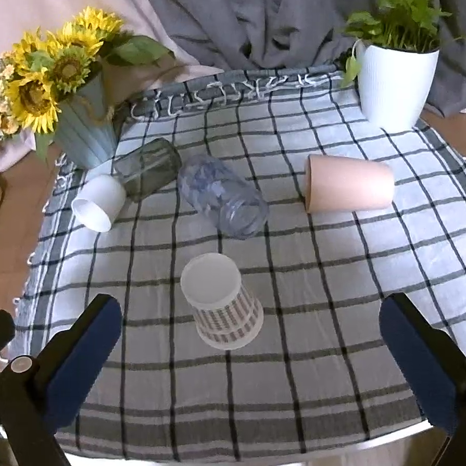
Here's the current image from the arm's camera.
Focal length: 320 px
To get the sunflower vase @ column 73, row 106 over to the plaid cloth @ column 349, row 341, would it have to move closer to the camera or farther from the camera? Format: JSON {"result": "closer"}
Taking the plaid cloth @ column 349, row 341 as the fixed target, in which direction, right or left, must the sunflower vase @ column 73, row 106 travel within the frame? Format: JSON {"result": "right"}
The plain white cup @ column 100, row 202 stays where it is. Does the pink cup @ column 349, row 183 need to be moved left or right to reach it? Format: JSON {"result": "left"}
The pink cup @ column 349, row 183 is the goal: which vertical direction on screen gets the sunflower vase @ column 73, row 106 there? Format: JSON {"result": "down"}
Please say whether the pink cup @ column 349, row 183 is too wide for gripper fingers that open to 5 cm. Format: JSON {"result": true}
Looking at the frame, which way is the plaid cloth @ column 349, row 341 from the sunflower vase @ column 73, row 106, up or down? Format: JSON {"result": "down"}
